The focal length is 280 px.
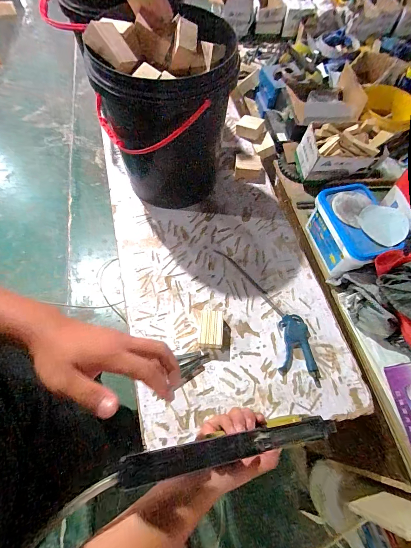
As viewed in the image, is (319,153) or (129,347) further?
(319,153)

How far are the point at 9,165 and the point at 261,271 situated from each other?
234.2 centimetres

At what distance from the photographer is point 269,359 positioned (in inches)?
26.52

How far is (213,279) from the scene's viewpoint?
2.512 feet

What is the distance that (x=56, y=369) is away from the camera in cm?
27.6

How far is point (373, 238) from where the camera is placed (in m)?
0.71

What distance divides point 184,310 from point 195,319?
4.0 centimetres

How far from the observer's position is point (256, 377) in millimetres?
655

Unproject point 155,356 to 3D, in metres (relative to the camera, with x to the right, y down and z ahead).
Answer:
(-0.057, 0.094, 0.319)

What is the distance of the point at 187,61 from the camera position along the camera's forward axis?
2.108 ft

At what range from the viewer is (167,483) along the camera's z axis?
1.255ft

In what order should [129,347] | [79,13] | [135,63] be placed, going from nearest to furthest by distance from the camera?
[129,347]
[135,63]
[79,13]

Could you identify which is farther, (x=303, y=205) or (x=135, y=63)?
(x=303, y=205)

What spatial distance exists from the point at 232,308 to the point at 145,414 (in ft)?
1.05

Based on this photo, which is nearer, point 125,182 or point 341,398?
point 341,398

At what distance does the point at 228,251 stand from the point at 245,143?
492 mm

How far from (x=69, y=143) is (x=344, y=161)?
2185mm

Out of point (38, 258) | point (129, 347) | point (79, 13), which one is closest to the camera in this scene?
point (129, 347)

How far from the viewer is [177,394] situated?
0.63 meters

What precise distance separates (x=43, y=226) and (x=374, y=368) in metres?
1.98

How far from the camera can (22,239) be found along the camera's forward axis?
6.043ft

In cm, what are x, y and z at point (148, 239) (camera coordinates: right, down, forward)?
(-16.9, -10.2, 81.7)

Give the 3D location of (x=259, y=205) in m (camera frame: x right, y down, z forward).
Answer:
(0.174, -0.221, 0.892)
